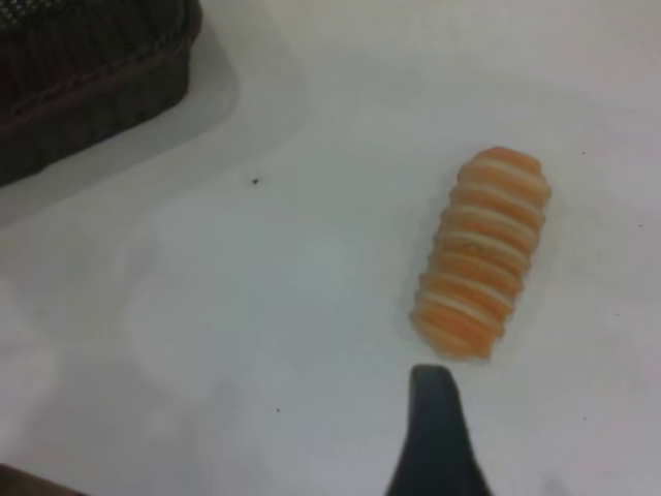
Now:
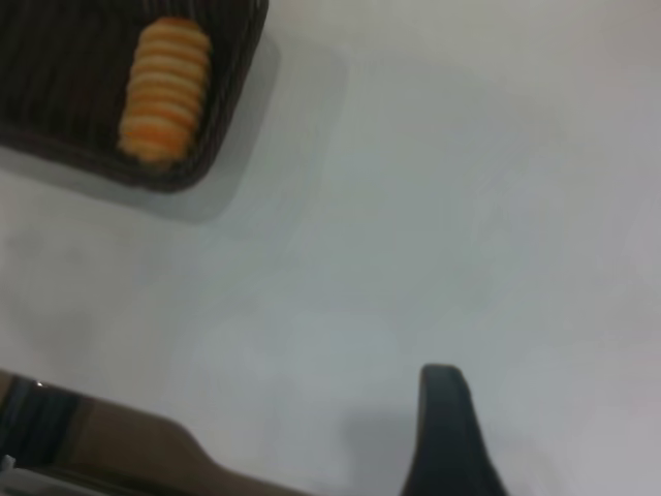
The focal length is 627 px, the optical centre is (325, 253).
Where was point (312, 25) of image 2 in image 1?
[393, 51]
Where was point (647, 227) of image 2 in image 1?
out of view
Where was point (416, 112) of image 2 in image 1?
[526, 138]
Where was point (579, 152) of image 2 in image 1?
out of view
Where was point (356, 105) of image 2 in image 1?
[450, 136]
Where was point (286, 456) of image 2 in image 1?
out of view
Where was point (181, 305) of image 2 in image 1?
[236, 383]
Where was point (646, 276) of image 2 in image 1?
out of view
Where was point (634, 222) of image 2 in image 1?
out of view
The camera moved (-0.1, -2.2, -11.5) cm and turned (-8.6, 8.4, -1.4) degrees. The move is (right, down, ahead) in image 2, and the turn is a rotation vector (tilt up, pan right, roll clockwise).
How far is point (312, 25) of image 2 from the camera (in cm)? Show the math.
Same point in image 1: (393, 51)
Lens distortion: small
With the camera's turn undone = (393, 51) rotated by (8.6, -8.4, 1.4) degrees = (308, -57)
Disparity in y = -57 - 25 = -82 px
Pixels from centre = -57 - 253 = -310 px
Depth = (focal length · move down - pixels from centre · move ahead) / disparity = (627 · (-2.2) - (-310) · (-11.5)) / (-82) = (-1379.4 - 3565) / (-82) = -4944.4 / (-82) = 60.3 cm
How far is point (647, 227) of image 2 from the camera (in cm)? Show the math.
Same point in image 1: out of view, so can't triangulate
Estimated depth ≈ 55.9 cm
